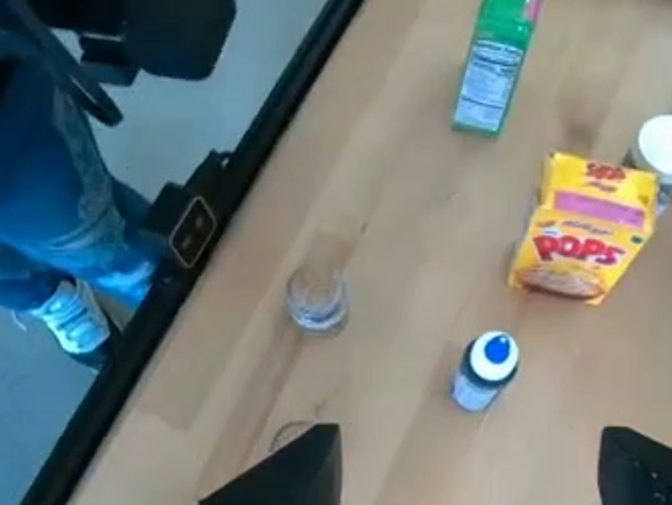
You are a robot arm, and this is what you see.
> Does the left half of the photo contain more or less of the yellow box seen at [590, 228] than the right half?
less
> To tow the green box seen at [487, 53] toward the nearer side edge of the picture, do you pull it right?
yes
